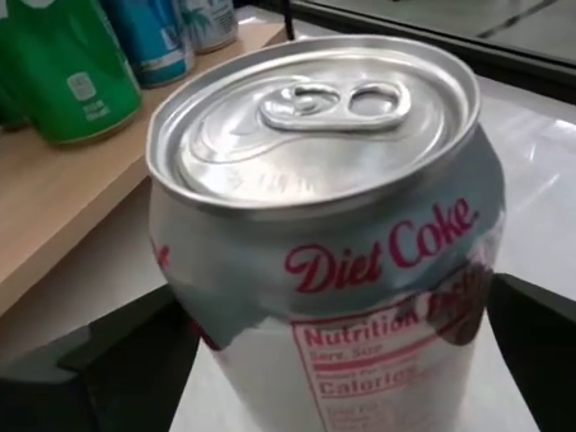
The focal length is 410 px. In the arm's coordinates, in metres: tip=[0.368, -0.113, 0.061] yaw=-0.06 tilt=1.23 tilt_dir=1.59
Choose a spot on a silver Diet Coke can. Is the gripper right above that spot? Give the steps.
Silver Diet Coke can: pixel (324, 242)
Where the gripper would land: (349, 298)
Offset right in the image ≈ 0.001 m
Offset up in the image ≈ -0.025 m (as if seen from straight overhead; perspective puts the point's pixel above the landing spot)
Image right, in the arm's axes = (cos(yaw), sin(yaw)) = (cos(-0.06), sin(-0.06)) = (0.998, -0.060)
Image up, in the arm's axes = (-sin(yaw), cos(yaw)) = (0.060, 0.998)
Move = offset right × image right + offset up × image up = 0.001 × (0.998, -0.060) + (-0.025) × (0.060, 0.998) = (-0.001, -0.025) m
Goal = tip + move = (0.368, -0.113) + (-0.001, -0.025) = (0.367, -0.138) m
Distance to move = √((-0.001)² + (-0.025)²) = 0.025 m
Lined up (within 0.02 m)? 0.025 ≥ 0.02, so no
